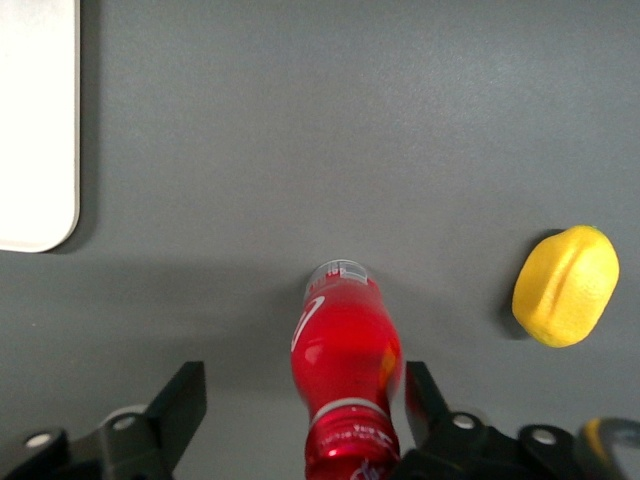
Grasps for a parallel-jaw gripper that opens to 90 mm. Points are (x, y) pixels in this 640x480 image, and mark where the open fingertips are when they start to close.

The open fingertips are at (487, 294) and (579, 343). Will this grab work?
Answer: Yes

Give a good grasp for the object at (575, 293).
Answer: [[487, 294], [570, 349]]

